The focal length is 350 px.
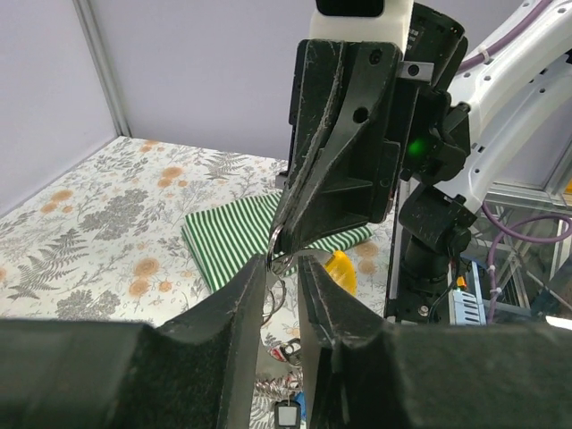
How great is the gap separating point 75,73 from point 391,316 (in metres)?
0.833

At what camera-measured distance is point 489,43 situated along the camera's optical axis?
0.341 m

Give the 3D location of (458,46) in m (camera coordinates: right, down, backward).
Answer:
(0.134, -0.136, -0.269)

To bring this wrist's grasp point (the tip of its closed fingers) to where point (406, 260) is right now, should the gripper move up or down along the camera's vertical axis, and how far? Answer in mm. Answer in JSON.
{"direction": "down", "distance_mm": 43}

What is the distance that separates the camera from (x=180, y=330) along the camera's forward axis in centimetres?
6.6

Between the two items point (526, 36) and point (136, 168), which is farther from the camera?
point (136, 168)

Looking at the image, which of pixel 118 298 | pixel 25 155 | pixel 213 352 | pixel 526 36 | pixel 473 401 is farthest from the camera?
pixel 25 155

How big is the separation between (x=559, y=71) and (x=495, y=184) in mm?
393

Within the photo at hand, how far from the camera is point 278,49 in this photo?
0.705 metres

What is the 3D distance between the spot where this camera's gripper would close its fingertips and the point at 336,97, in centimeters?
9.7

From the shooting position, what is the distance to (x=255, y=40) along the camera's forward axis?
708 millimetres

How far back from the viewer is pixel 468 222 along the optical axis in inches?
17.22

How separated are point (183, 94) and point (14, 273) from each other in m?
0.512

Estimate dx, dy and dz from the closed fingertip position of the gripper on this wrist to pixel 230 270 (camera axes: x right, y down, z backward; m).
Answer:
(-0.084, 0.059, -0.380)

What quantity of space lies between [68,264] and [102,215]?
12.3cm

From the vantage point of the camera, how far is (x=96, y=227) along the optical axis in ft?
2.048

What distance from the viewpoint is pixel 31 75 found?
2.245 ft

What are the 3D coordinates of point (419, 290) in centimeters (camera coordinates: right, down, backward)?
(18.9, 10.3, -49.8)

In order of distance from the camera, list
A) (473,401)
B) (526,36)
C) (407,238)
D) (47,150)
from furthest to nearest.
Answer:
1. (47,150)
2. (407,238)
3. (526,36)
4. (473,401)

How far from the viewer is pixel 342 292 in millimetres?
98

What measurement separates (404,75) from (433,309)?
35.0 cm

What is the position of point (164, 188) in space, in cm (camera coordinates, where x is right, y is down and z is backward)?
(-25.6, -6.4, -71.7)

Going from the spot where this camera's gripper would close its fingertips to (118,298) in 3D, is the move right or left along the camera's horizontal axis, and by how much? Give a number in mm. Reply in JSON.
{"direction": "left", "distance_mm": 243}

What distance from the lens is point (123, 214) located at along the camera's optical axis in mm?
654

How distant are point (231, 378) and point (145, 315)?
1.532 feet

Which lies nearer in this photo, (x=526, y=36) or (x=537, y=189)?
(x=526, y=36)

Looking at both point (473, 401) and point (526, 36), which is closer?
point (473, 401)
